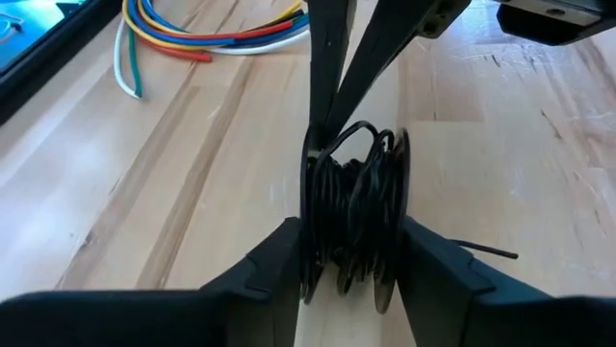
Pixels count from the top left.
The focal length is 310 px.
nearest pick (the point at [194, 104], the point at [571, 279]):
The point at [571, 279]
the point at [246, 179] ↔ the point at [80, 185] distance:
11.3cm
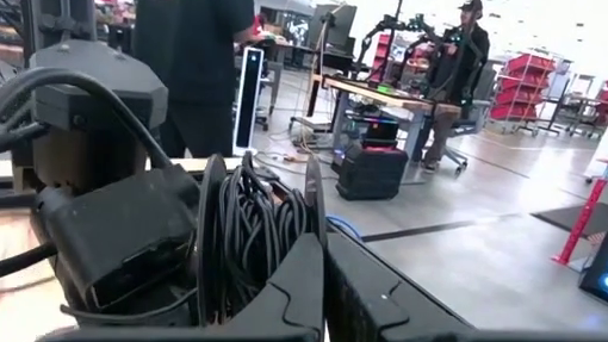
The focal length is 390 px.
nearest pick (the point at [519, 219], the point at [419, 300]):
The point at [419, 300]
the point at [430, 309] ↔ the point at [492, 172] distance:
494.3cm
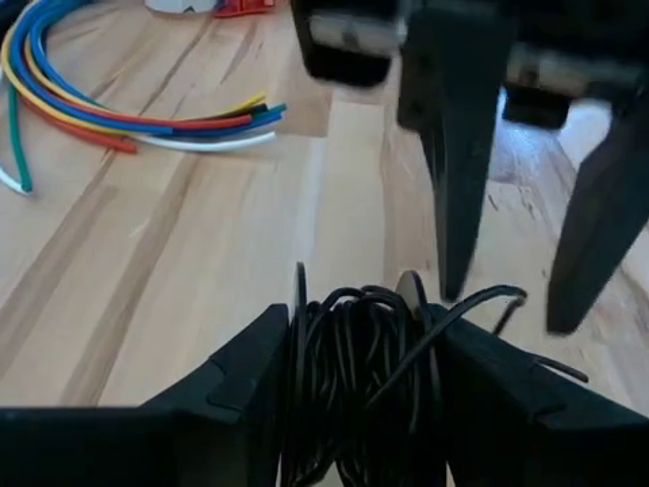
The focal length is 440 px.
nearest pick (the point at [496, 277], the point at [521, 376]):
The point at [521, 376]
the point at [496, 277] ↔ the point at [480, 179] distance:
11.5cm
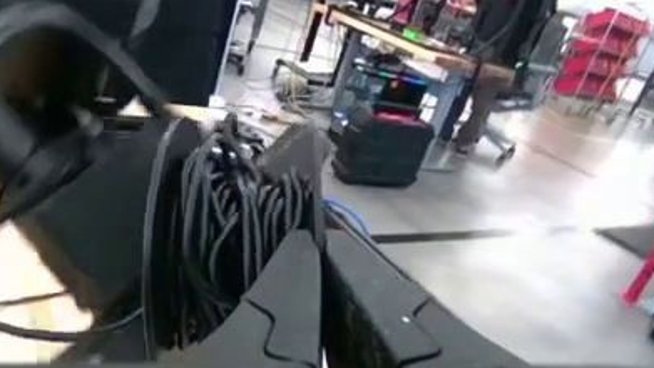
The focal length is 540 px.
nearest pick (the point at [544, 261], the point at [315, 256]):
The point at [315, 256]
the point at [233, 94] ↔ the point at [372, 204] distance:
143.1cm
